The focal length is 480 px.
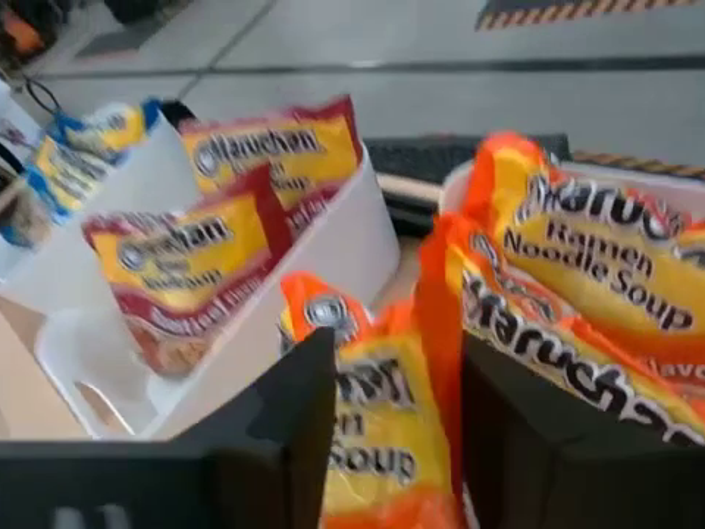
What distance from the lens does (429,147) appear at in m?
0.77

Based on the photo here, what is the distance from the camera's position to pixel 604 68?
5.028 feet

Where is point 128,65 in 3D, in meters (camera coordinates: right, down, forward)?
(-1.783, -1.583, 3.720)

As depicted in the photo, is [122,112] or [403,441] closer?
[403,441]

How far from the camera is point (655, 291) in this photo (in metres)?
0.14

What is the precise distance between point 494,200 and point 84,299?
33.8 centimetres

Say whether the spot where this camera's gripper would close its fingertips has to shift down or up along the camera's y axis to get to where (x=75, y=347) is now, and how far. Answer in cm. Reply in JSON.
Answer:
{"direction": "down", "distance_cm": 3.1}

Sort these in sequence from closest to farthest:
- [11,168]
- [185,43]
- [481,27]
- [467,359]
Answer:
1. [467,359]
2. [11,168]
3. [481,27]
4. [185,43]

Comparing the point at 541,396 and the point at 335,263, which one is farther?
the point at 335,263

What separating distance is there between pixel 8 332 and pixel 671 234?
0.54 metres

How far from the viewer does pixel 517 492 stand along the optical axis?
0.07m

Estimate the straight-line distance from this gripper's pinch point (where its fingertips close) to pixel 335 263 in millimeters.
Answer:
137

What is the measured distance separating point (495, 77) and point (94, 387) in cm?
179.6

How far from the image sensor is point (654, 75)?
1423mm

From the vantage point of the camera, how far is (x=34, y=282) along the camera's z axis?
350 millimetres

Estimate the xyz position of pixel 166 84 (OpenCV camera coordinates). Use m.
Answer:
(-1.224, -1.184, 3.091)

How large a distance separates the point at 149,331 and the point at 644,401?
0.26m

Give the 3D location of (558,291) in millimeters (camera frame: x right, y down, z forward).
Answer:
(71, 9, 165)

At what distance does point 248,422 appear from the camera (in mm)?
63

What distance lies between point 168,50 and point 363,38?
1.92 metres

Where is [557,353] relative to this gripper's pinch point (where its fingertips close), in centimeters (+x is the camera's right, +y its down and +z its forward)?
(4.7, 0.5, 2.0)

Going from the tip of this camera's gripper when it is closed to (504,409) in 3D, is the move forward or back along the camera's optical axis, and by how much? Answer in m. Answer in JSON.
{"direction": "back", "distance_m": 0.036}

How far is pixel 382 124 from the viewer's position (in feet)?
6.15

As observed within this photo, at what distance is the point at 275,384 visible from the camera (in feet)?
0.25

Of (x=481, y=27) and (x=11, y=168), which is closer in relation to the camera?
(x=11, y=168)

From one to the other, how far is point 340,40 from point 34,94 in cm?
307.1

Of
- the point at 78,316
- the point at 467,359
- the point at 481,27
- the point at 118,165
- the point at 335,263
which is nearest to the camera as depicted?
the point at 467,359
